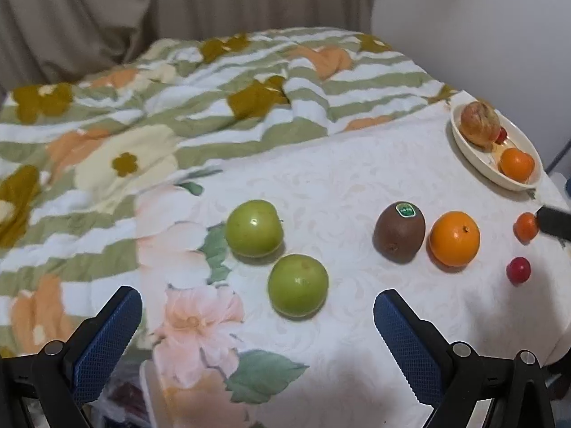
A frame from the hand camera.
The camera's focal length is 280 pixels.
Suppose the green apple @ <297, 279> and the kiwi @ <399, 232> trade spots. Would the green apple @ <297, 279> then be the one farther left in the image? no
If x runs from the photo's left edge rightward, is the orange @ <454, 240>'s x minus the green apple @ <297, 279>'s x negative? no
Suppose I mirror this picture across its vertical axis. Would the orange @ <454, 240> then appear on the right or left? left
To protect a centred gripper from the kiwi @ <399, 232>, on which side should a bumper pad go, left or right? right
